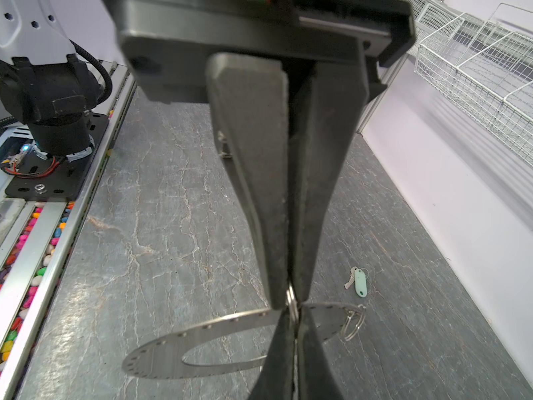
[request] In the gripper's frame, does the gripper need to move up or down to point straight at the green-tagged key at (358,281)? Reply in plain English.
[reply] Move the gripper down.
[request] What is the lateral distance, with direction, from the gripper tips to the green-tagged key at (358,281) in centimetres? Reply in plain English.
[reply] 11.9 cm right, more or less.
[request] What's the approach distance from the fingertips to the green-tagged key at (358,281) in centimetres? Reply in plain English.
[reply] The green-tagged key at (358,281) is 23.9 cm ahead.
